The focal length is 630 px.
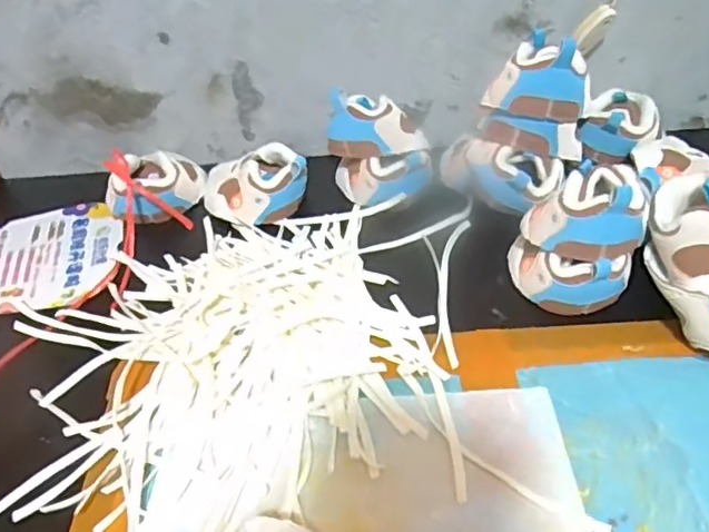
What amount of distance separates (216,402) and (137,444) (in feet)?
0.193

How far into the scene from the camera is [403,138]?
613mm

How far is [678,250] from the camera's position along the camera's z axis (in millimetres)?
455

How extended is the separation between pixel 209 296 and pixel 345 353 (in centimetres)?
12.0

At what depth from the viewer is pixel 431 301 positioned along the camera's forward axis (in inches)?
20.68

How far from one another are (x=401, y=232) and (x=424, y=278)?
7.3 centimetres

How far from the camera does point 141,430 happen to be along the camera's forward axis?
441mm

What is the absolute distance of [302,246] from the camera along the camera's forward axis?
1.893ft

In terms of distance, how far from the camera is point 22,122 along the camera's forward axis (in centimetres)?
69.3

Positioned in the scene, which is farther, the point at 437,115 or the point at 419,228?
the point at 437,115

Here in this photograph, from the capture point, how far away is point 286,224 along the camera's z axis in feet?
2.029

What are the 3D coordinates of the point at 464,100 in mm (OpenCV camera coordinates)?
(119, -179, 684)

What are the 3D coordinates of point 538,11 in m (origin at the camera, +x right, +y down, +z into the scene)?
(0.181, -0.251, 0.623)

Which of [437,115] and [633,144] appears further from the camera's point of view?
[437,115]

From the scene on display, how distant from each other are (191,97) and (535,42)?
356 mm

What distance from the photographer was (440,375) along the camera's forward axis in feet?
1.527

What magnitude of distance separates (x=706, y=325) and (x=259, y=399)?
0.316 m

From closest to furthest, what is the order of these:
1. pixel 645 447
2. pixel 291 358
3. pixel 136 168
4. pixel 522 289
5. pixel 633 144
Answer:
pixel 645 447 → pixel 291 358 → pixel 522 289 → pixel 633 144 → pixel 136 168

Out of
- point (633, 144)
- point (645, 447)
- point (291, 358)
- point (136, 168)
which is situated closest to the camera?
point (645, 447)

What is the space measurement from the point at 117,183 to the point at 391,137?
274mm

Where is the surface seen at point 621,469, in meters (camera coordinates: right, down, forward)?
(0.170, 0.129, 0.401)

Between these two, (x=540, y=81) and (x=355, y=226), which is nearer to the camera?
(x=540, y=81)

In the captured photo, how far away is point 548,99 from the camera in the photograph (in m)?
0.529
